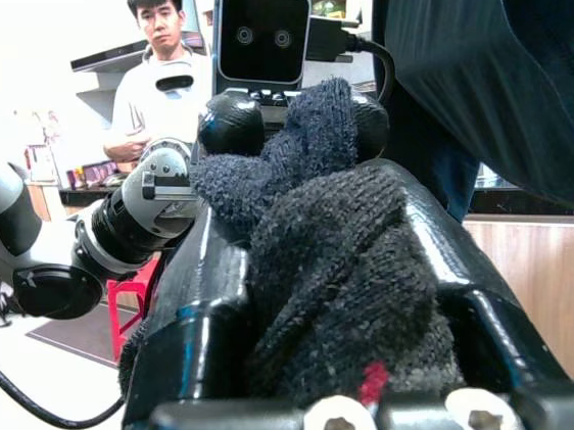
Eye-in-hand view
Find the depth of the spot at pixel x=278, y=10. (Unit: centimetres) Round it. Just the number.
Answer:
18
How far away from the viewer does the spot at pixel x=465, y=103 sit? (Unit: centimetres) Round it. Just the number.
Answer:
35
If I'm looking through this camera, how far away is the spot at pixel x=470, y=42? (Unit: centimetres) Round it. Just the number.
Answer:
30
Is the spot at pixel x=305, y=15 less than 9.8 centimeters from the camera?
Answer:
No.
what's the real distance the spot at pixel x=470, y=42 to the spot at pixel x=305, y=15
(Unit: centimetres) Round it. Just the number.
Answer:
17
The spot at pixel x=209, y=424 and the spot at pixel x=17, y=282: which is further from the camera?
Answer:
spot at pixel x=17, y=282
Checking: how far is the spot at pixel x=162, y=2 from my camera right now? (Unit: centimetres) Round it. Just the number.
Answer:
118
